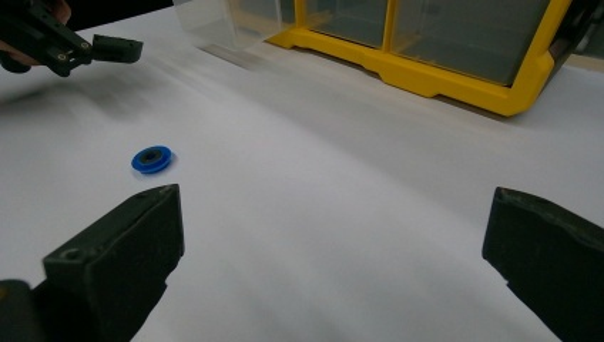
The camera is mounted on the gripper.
the blue disc depth (mm): 235
estimated width of the blue disc (mm): 28
